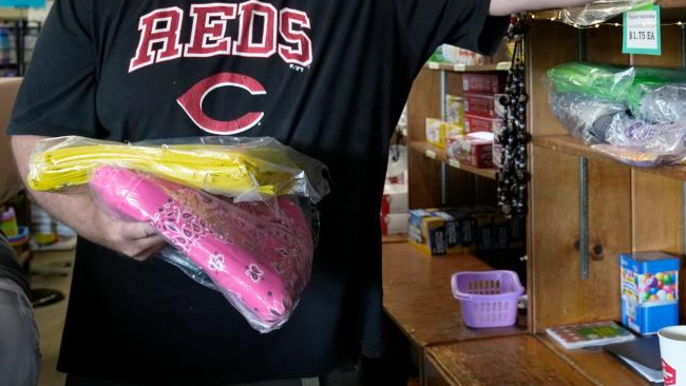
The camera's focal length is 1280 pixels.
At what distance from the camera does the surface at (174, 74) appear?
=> Approximately 5.9 feet.
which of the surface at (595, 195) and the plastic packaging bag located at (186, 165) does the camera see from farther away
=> The surface at (595, 195).
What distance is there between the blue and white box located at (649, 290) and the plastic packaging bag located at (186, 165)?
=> Approximately 2.8 feet.
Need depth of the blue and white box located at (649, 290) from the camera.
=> Approximately 6.8 feet.
